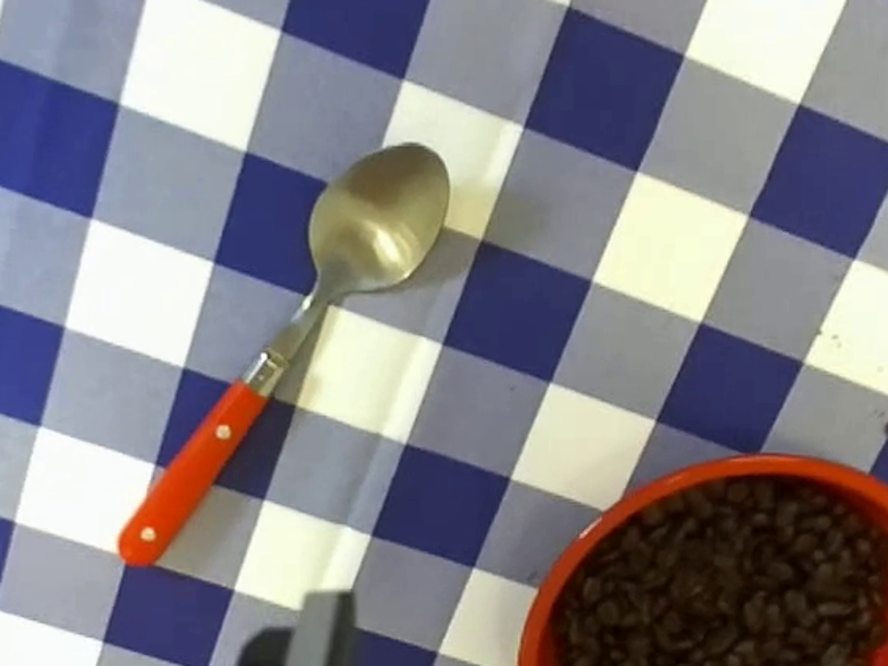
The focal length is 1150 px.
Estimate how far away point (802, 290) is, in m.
0.43
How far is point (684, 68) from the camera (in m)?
0.40
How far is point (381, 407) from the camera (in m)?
0.44
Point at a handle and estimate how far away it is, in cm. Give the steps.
Location: (178, 490)
Edges: (127, 561), (252, 388)
Size in pixels = sqrt((252 - 127)**2 + (561 - 388)**2) = 213 px
Real size ~ 8.4 cm
Distance from the camera = focal length * real size / size in pixels = 1150 * 8.4 / 213 = 45.4 cm
